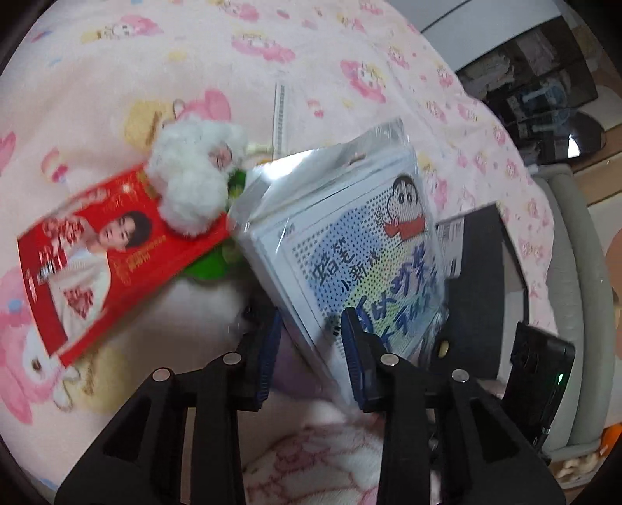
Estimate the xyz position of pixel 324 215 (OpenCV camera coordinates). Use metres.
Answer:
(0.008, -0.021, 0.123)

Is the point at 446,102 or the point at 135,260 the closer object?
the point at 135,260

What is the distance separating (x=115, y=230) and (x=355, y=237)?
14.6 cm

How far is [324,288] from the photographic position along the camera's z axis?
0.410ft

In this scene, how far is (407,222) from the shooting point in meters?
0.17

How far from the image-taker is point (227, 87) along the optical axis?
16.1cm

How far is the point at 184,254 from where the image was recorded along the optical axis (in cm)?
12.8

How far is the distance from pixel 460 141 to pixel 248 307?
0.73 meters

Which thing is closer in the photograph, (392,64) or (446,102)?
(392,64)

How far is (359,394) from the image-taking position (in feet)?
0.23

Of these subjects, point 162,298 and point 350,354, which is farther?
point 162,298

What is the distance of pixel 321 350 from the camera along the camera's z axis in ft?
0.41

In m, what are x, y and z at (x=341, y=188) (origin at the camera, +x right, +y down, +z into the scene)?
(0.018, -0.037, 0.129)

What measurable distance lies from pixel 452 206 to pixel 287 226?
15.23 inches

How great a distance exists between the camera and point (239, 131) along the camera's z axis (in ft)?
0.47

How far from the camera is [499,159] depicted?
0.63 m

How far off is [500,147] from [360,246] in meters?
0.94
